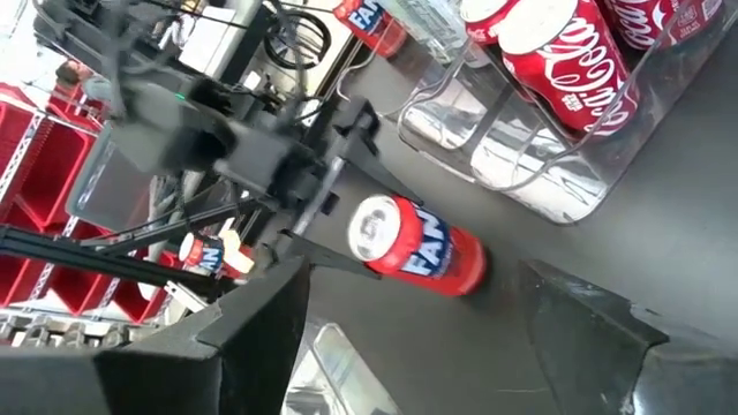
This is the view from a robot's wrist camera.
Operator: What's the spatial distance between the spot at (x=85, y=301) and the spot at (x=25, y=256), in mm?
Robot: Approx. 2288 mm.
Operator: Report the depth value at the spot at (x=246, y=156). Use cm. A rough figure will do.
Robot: Approx. 27 cm.
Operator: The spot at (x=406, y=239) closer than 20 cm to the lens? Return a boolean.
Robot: False
